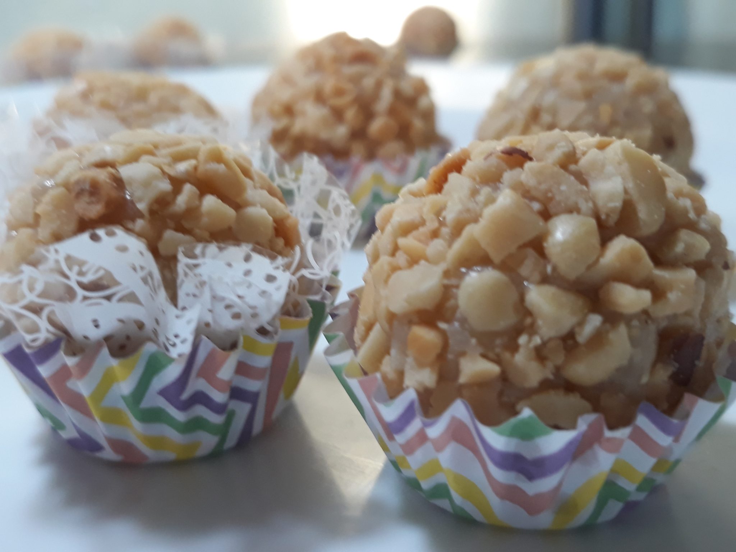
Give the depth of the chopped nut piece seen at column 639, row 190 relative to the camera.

Roughly 0.118 m from the viewpoint.

